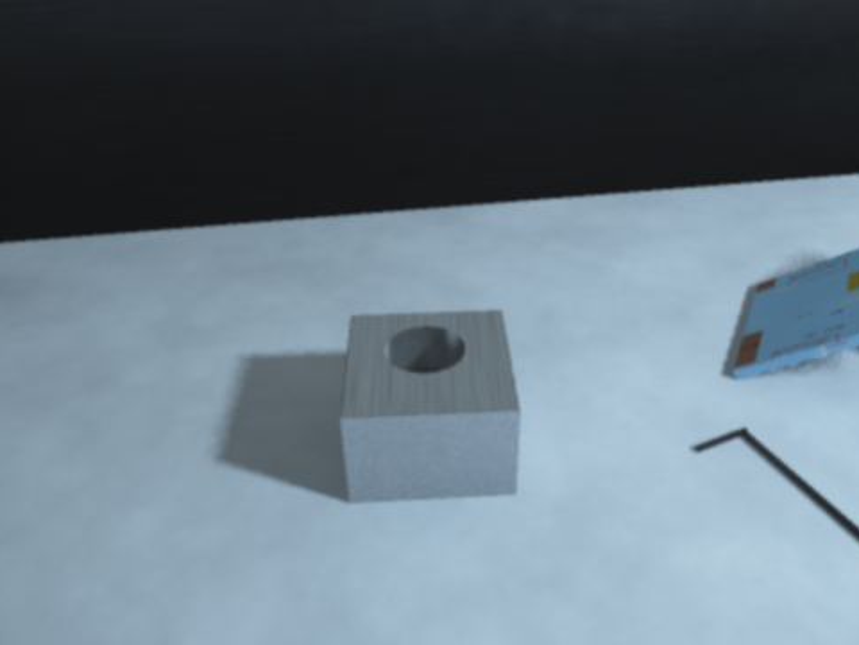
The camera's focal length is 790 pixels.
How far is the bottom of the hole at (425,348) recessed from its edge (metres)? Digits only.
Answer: 0.022
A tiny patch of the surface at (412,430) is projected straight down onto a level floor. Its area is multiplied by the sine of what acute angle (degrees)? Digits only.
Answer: 0
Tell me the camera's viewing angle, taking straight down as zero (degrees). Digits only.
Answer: 56
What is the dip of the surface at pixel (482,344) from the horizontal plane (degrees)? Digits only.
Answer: 0
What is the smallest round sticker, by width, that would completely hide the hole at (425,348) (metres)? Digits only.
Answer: 0.033
